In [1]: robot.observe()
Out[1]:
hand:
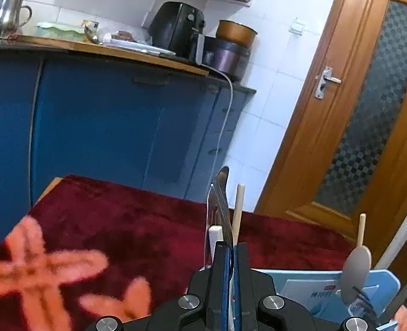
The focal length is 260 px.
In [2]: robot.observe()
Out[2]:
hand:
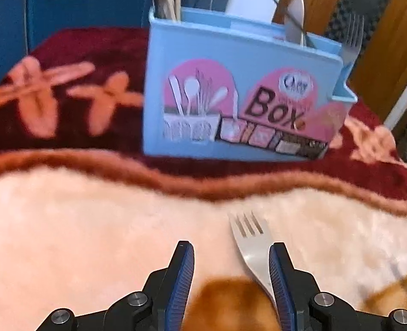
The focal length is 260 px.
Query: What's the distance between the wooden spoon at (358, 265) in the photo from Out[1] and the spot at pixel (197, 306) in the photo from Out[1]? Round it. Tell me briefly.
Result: About 15 cm.
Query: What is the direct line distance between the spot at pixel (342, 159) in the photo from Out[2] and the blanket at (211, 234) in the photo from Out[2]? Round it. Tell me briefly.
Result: 18 cm
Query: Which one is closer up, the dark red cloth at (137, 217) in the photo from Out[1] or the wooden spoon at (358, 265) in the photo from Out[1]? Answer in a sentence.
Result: That would be the wooden spoon.
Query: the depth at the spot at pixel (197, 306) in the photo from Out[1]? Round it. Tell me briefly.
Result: Somewhere near 7 cm.
